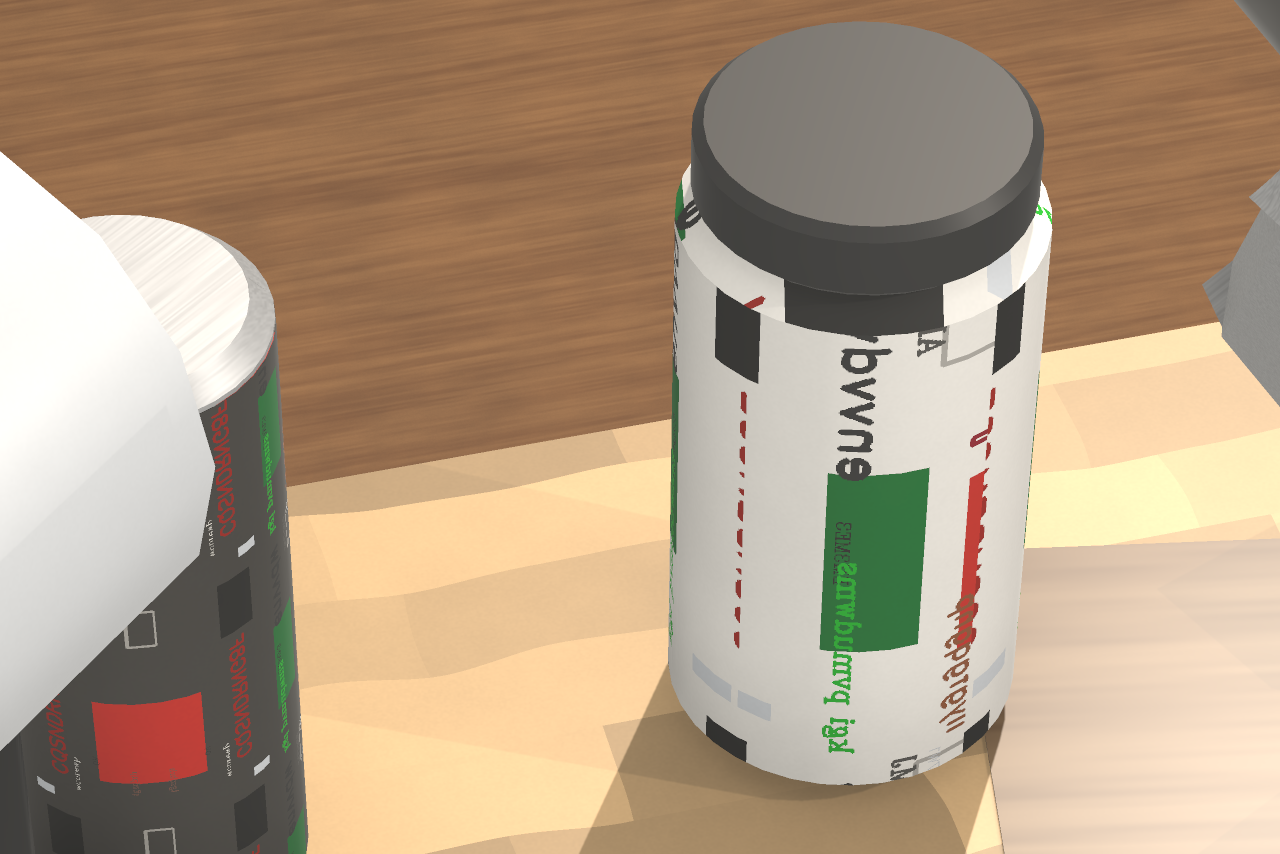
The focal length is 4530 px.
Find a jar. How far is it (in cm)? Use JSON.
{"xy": [854, 399], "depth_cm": 76.9}
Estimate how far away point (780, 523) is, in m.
0.793
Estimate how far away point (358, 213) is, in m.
2.178
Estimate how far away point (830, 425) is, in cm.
77.4
